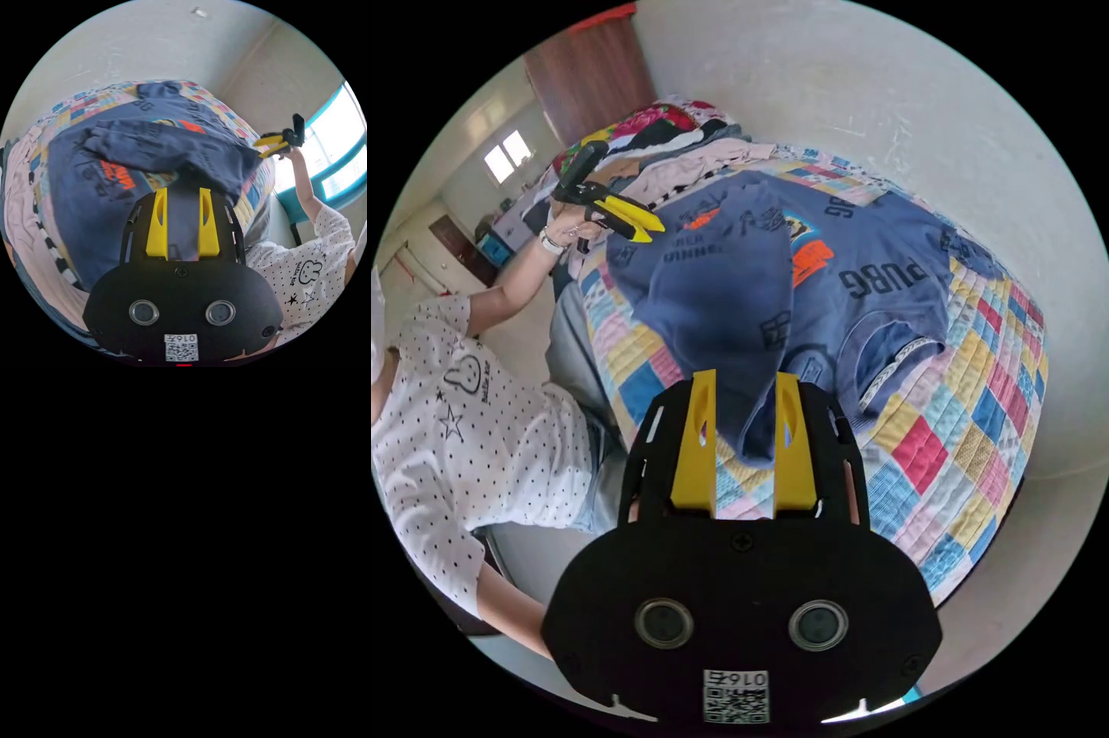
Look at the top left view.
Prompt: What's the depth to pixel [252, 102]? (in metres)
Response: 0.830 metres.

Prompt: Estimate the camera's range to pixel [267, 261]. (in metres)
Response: 0.270 metres.

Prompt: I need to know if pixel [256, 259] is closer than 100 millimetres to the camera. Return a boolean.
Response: False

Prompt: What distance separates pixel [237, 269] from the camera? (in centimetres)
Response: 4.4 centimetres.

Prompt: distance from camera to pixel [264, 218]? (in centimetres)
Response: 40.3 centimetres.

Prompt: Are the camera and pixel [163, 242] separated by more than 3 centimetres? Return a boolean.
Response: True

